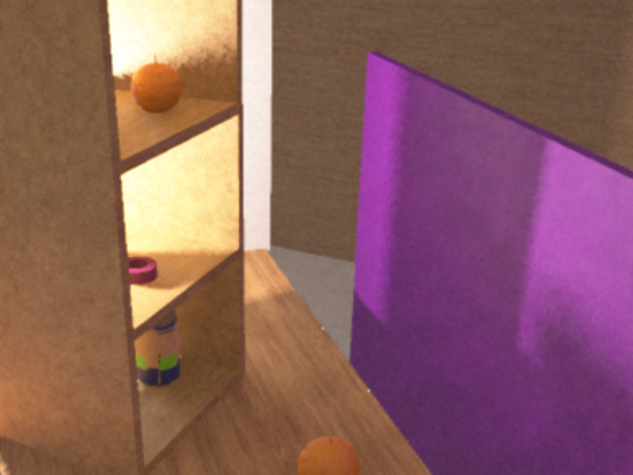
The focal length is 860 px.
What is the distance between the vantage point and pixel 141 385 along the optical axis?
1320 millimetres

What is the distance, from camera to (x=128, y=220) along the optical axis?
53.33 inches

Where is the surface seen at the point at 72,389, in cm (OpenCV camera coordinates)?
(-32.4, 20.0, 110.6)

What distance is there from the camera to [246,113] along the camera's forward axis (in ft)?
5.757

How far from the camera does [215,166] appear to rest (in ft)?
4.122

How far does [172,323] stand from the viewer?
50.98 inches

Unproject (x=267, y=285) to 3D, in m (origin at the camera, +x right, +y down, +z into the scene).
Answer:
(-0.098, 0.095, 1.708)

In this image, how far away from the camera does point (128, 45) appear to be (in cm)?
124.3

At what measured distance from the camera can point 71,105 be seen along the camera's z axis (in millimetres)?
943

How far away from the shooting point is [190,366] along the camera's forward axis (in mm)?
1381

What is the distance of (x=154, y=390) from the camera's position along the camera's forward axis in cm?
130.9
